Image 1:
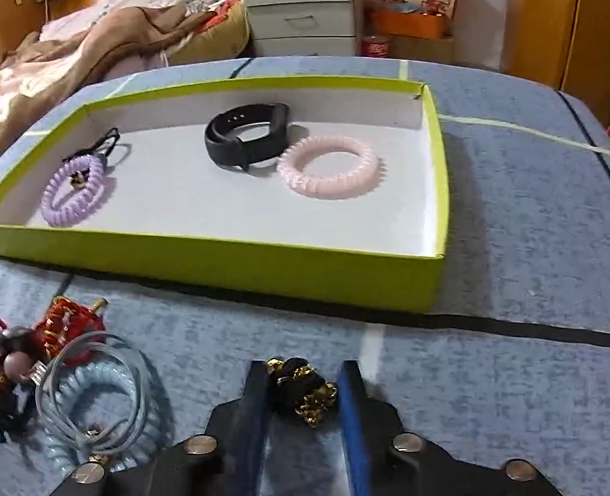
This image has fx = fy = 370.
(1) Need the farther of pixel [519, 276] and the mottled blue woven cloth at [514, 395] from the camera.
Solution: Pixel [519, 276]
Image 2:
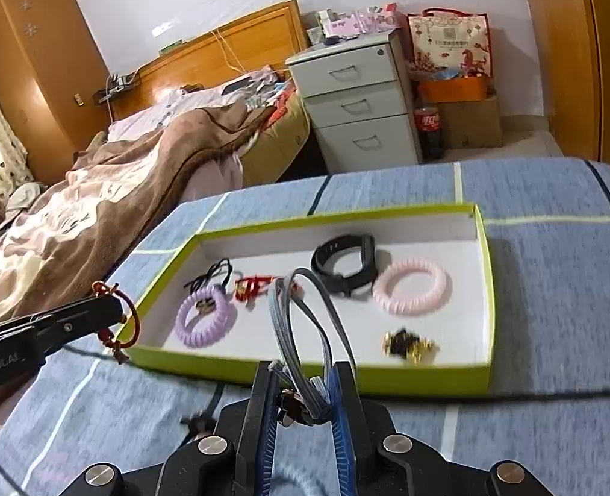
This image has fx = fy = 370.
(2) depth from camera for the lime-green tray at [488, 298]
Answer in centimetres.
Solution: Approx. 20 cm
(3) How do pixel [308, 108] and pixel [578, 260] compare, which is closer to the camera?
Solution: Pixel [578, 260]
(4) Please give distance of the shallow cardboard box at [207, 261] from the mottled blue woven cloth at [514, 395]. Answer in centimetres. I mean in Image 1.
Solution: Approx. 12 cm
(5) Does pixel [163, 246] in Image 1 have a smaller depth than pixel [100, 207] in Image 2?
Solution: Yes
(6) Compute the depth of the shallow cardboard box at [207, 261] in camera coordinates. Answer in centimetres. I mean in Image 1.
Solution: Approx. 14 cm
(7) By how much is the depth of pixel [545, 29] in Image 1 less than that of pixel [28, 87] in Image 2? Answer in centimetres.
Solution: 96 cm
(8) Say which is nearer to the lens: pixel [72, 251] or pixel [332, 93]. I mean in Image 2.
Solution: Pixel [72, 251]
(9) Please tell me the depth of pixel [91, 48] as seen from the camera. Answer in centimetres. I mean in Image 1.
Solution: Approx. 66 cm
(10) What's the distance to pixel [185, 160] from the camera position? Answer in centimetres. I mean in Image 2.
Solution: Approx. 88 cm
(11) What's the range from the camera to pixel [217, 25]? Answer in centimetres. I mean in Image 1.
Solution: Approx. 107 cm
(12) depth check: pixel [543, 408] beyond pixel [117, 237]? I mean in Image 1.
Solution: No
